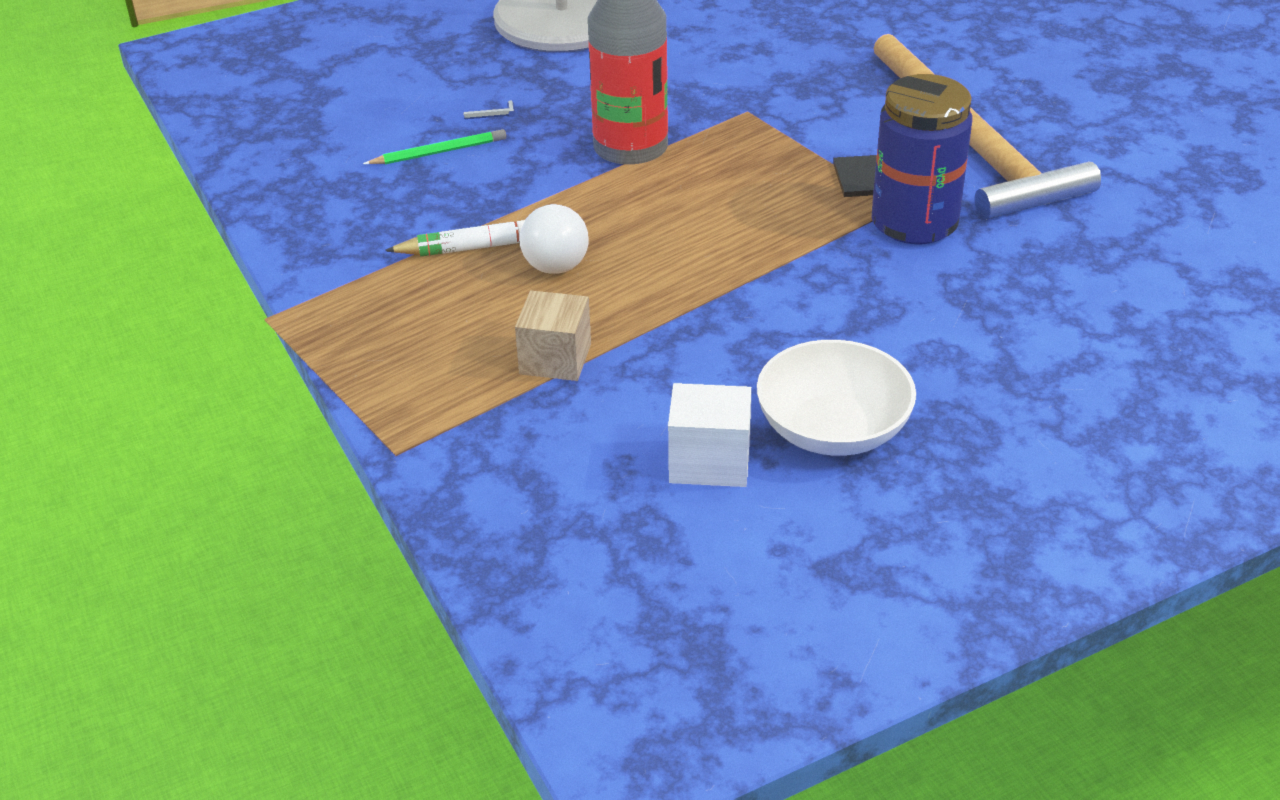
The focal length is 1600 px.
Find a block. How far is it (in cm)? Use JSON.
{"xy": [553, 335], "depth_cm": 120.1}
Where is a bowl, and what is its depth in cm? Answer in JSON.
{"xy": [836, 396], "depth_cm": 120.2}
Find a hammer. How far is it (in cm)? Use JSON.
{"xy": [1001, 155], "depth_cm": 141.6}
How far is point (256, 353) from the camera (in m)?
2.281
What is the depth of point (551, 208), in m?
1.304
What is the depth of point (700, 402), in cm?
112.3
